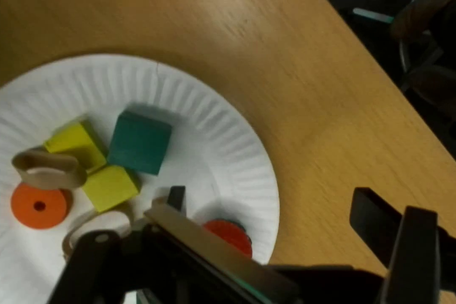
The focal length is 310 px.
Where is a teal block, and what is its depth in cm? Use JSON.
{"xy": [141, 134], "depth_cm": 19.2}
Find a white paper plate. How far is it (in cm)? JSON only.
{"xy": [2, 256], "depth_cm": 21.6}
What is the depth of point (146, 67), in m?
0.197
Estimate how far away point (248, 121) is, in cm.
22.4
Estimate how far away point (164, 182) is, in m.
0.224
